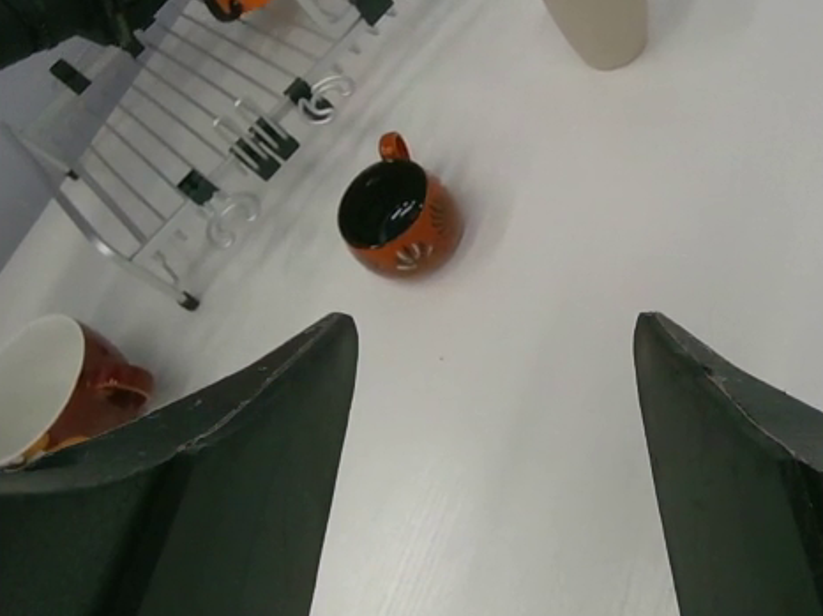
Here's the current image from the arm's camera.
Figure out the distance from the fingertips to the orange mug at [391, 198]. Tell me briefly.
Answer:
Straight-line range from the fingertips to the orange mug at [391, 198]: 37.8 centimeters.
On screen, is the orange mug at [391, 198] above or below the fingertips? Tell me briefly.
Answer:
In the image, the orange mug at [391, 198] is above the fingertips.
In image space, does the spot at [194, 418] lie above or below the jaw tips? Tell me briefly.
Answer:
In the image, the spot at [194, 418] is below the jaw tips.
